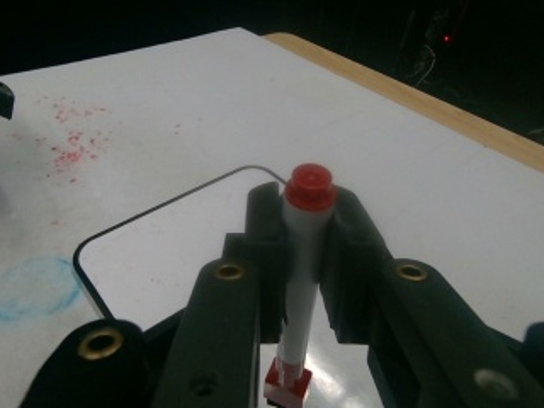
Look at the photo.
Range to point (464, 164)? approximately 34.5 centimeters
Camera distance of point (534, 107)? approximately 145.2 centimeters
Estimate the distance from the camera to point (300, 339). approximately 11.9 centimeters
Give me the range from the camera to the marker near (300, 281). approximately 9.7 centimeters
